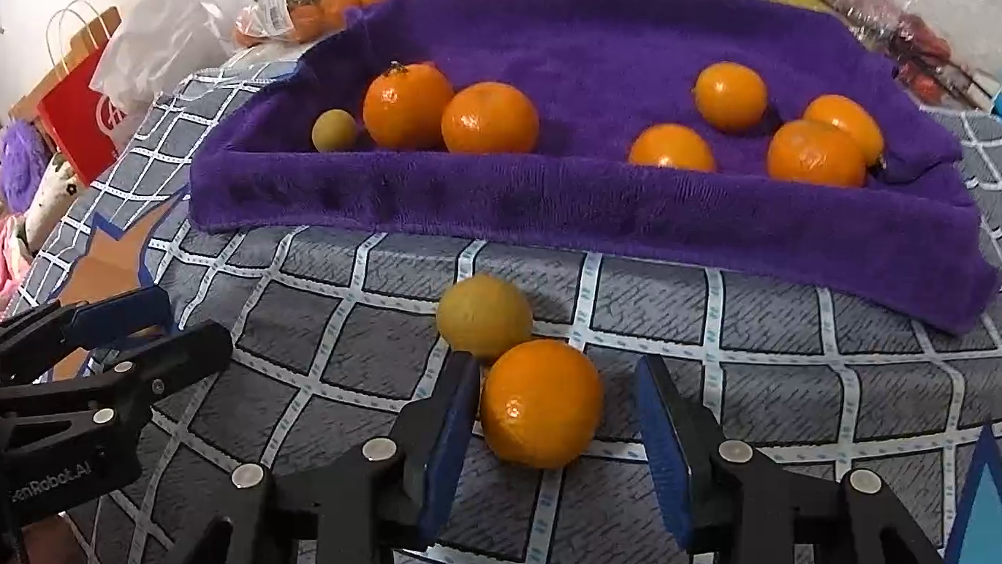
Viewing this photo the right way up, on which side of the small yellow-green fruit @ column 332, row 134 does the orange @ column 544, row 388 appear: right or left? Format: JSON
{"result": "right"}
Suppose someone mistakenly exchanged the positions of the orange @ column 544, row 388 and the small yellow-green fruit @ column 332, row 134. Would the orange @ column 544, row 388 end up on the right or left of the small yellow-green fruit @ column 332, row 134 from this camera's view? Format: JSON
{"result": "left"}
